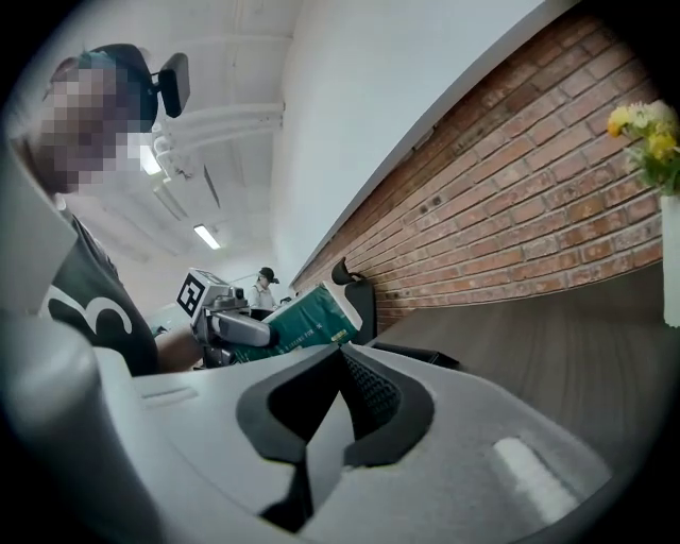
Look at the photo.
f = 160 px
Prompt: What is the Euclidean distance between pixel (x=233, y=278) and the packet near (x=302, y=318) (feet)?
Response: 14.5

Prompt: What is the Euclidean distance between pixel (x=432, y=318) and pixel (x=207, y=203) (feet)?
Response: 10.2

Prompt: What is the Euclidean distance between pixel (x=207, y=317) and pixel (x=275, y=171) (feet)?
Response: 8.1

Prompt: What is the Euclidean distance between pixel (x=276, y=234) and pixel (x=386, y=217) (feet)?
Response: 9.1

Prompt: whether the packet near (x=302, y=318) is farther from the viewer than pixel (x=276, y=234)
Response: nope

